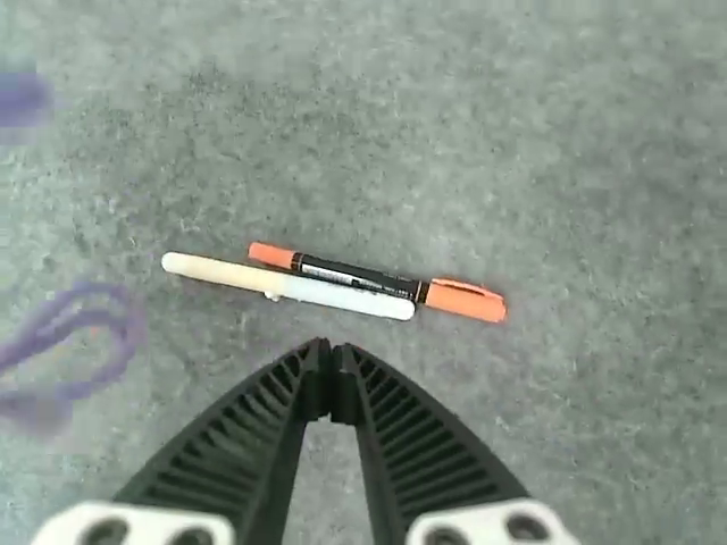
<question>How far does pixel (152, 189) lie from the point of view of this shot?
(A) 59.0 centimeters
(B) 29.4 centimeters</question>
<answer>B</answer>
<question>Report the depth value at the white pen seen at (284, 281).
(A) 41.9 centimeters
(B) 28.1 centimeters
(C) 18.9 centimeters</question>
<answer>B</answer>
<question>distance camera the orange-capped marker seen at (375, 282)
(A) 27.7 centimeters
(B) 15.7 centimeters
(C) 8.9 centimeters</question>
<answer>A</answer>
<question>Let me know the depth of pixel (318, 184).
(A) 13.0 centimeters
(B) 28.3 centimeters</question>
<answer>B</answer>
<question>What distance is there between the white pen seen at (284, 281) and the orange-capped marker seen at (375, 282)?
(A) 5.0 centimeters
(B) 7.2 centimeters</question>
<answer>A</answer>
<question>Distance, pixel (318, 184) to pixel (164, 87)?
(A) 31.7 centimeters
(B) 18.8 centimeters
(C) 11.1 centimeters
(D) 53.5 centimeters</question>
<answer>C</answer>
